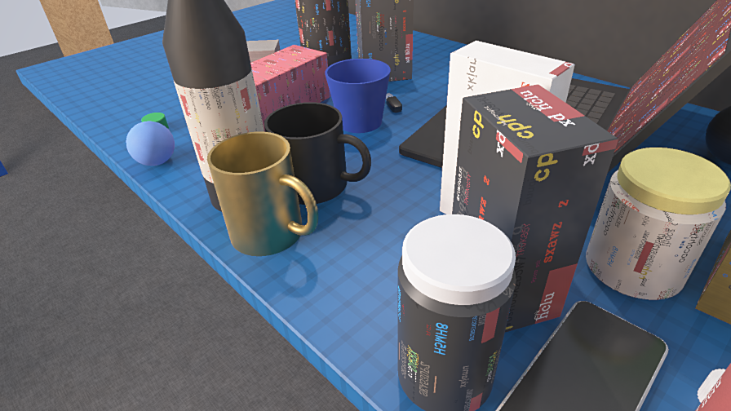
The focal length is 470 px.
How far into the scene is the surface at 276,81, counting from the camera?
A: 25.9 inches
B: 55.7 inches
A
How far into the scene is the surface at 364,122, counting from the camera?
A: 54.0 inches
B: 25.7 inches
B
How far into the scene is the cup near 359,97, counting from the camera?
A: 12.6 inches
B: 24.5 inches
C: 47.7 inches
B
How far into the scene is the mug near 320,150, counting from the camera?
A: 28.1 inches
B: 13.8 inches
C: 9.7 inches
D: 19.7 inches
D
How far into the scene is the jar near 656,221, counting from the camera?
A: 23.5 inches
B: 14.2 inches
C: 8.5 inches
B
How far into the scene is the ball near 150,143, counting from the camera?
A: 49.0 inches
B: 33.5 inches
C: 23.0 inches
C
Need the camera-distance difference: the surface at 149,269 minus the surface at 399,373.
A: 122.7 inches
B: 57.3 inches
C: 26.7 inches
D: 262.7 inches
B
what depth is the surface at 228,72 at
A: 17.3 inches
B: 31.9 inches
A
